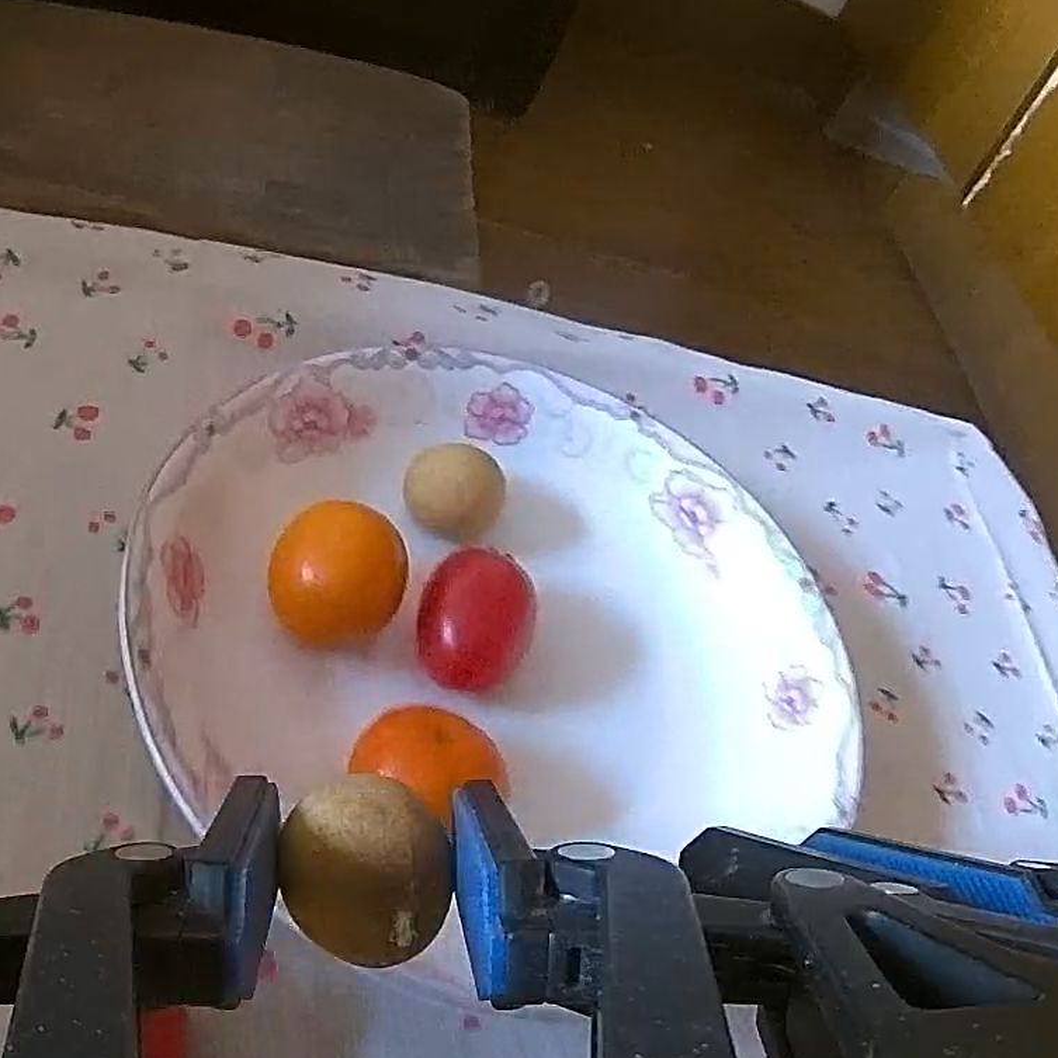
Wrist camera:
Suppose the dark wooden stool seen at (128, 107) stays put and the round brown fruit seen at (367, 901) gets nudged away from it. Seen from the camera, does the round brown fruit seen at (367, 901) slide left or right?
Right
If the rule is 'grab the dark wooden stool seen at (128, 107) unless it is farther from the camera than the round brown fruit seen at (367, 901)', should the dark wooden stool seen at (128, 107) be grabbed?
No
If a point cloud filter discards everything beyond a cutoff distance, which of the red tomato seen at (475, 620) or the dark wooden stool seen at (128, 107) could survive while the other is cut?
The red tomato
For a time-of-flight sensor at the lens, would the round brown fruit seen at (367, 901) or the red tomato seen at (475, 620) return its echo later? Answer the red tomato seen at (475, 620) or the round brown fruit seen at (367, 901).
The red tomato
With a horizontal ruler's zero at the left edge of the photo, which has the larger reading, the small tan fruit seen at (454, 489) or the dark wooden stool seen at (128, 107)?
The small tan fruit
